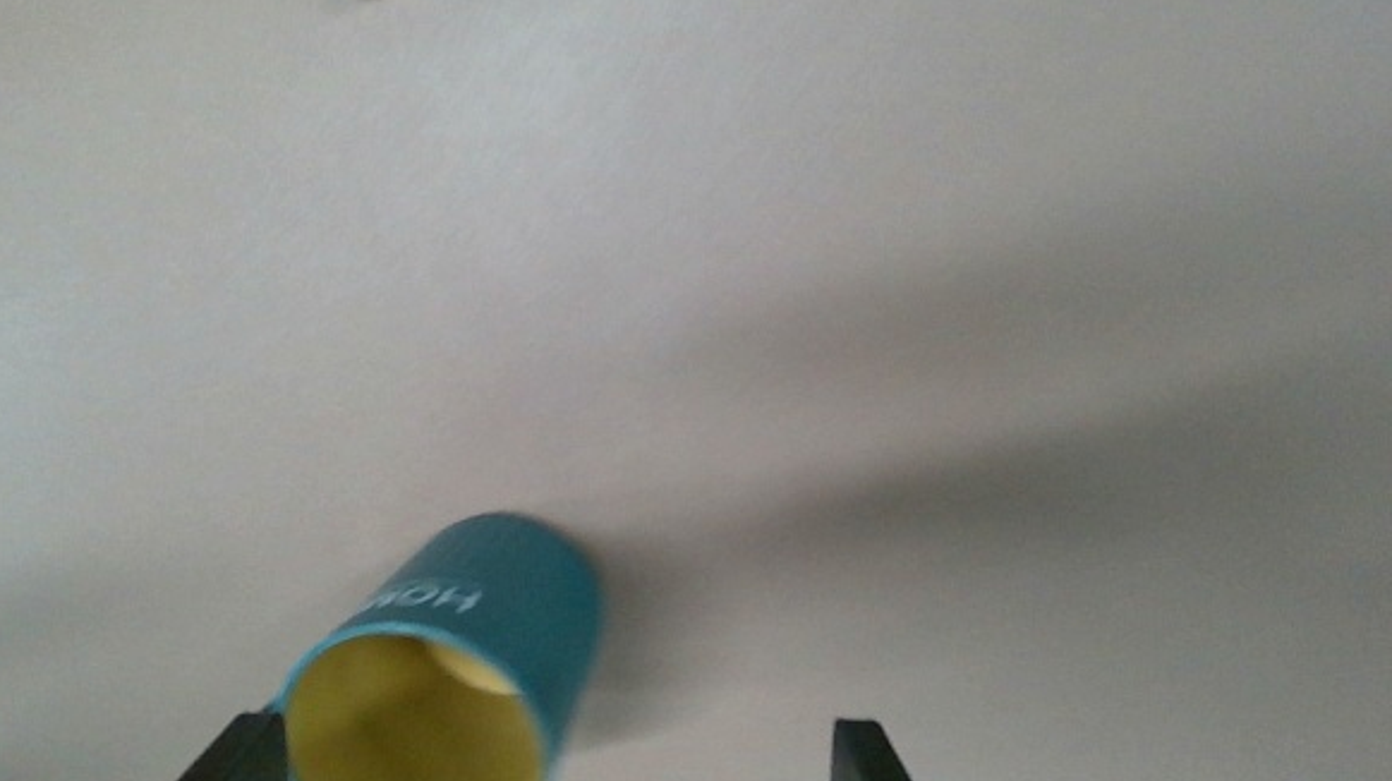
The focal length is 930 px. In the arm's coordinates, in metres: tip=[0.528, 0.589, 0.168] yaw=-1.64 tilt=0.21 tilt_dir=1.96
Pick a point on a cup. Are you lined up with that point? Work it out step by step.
Cup: pixel (437, 679)
Going straight down, the gripper lands at: (687, 469)
Offset right in the picture ≈ -0.088 m
Offset up in the picture ≈ -0.074 m
Picture right, in the arm's axes = (cos(yaw), sin(yaw)) = (cos(-1.64), sin(-1.64)) = (-0.069, -0.998)
Picture up, in the arm's axes = (-sin(yaw), cos(yaw)) = (0.998, -0.069)
Move = offset right × picture right + offset up × picture up = -0.088 × (-0.069, -0.998) + (-0.074) × (0.998, -0.069) = (-0.068, 0.093) m
New position = tip + move = (0.528, 0.589) + (-0.068, 0.093) = (0.460, 0.682) m
Length of the move = √((-0.068)² + 0.093²) = 0.115 m
Lined up (within 0.02 m)? 0.115 ≥ 0.02, so no
